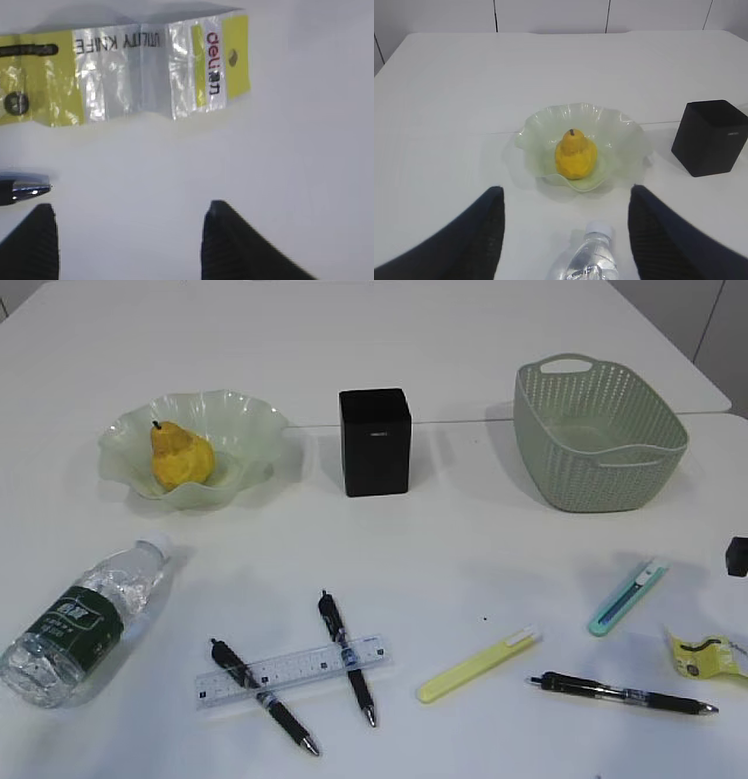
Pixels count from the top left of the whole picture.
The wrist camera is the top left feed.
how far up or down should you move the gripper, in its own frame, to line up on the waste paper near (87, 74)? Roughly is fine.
22 millimetres up
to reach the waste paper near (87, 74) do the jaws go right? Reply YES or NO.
NO
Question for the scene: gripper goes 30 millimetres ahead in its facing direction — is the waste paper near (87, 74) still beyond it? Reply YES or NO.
YES
